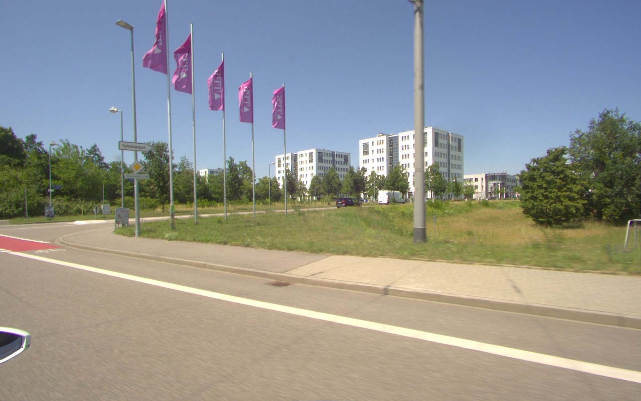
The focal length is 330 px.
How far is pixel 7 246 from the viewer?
39.2ft

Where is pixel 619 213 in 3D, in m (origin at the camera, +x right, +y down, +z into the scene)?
(33.49, 0.68, 36.78)

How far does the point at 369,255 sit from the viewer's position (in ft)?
28.4

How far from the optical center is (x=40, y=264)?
27.8ft

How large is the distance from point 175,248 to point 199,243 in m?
1.10

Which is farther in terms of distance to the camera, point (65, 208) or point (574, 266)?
point (65, 208)

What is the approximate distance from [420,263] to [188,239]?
29.0 feet

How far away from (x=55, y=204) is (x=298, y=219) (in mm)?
29269

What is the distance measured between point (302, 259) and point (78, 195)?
143 feet

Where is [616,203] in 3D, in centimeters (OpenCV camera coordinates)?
(3327, -39, 3696)

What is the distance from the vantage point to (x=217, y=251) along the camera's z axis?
33.4 ft

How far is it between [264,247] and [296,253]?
5.13ft

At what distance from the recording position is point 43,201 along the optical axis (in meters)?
34.8

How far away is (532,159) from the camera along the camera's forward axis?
120 feet

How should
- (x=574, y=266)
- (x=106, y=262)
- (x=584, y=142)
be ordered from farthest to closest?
(x=584, y=142) > (x=106, y=262) > (x=574, y=266)

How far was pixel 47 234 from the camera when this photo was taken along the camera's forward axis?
54.2ft

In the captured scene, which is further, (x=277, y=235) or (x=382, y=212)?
(x=382, y=212)

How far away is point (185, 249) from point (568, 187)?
3870 centimetres

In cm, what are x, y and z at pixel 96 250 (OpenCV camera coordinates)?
(-776, 145, 1133)

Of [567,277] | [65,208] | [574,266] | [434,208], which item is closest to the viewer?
[567,277]

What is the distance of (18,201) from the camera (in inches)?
1310

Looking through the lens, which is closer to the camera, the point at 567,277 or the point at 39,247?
the point at 567,277

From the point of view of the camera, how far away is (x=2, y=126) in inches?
1758
